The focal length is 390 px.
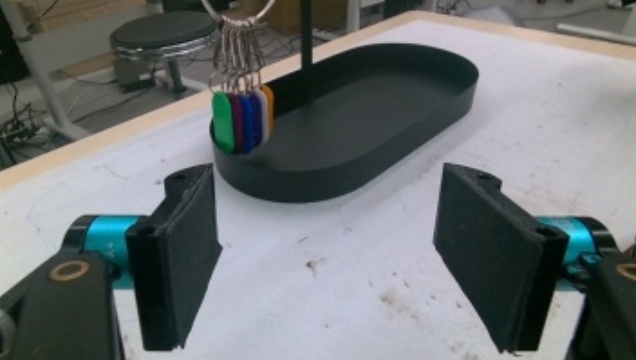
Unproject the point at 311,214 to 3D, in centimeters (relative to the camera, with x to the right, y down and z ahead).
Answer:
(-0.5, 2.5, 28.1)

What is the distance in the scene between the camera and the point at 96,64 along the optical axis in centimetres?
213.5

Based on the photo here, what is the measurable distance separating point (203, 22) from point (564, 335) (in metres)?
1.122

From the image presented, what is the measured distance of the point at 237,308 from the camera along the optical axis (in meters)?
0.218

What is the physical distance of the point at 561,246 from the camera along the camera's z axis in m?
0.071

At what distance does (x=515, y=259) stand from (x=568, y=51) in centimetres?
55.3

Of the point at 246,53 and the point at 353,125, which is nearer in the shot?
the point at 246,53

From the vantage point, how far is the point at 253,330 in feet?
0.681

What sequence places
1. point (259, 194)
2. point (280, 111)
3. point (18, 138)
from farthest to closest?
point (18, 138)
point (280, 111)
point (259, 194)

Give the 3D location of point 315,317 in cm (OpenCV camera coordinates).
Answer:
(-0.2, 7.6, 21.4)

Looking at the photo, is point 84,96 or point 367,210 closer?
point 367,210

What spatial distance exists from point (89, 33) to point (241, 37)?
62.10 inches

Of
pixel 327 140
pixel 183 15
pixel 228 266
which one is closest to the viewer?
pixel 228 266

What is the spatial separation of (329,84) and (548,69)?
0.847 ft

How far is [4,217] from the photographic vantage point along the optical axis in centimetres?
28.3

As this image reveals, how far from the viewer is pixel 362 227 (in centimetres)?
27.0

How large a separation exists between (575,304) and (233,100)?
251 mm

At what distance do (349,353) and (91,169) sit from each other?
27.5 centimetres

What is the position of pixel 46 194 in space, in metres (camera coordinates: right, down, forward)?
(-0.225, 0.012, 0.306)

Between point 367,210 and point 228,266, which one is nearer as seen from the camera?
point 228,266

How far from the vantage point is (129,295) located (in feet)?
0.740

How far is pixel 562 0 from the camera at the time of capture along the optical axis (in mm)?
2958

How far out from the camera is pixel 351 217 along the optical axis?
0.278 metres
